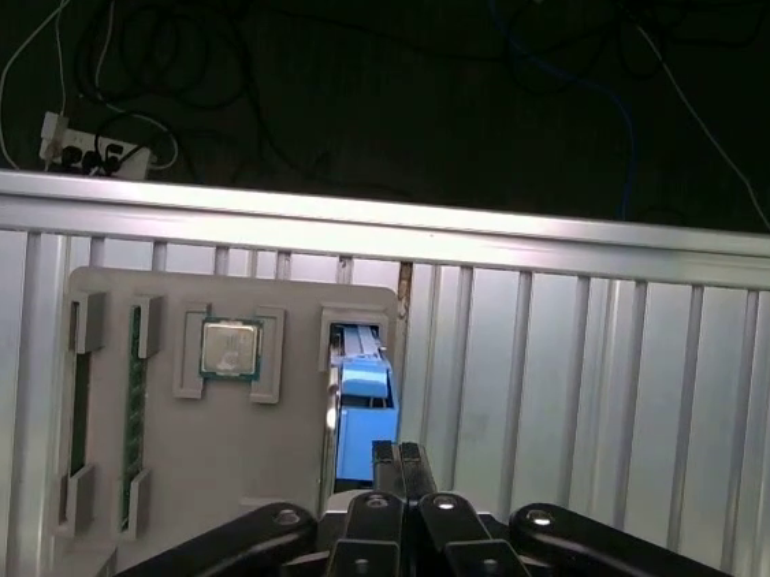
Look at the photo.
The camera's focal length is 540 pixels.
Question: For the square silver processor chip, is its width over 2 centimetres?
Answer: yes

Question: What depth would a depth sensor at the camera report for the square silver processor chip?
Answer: 33.0 centimetres

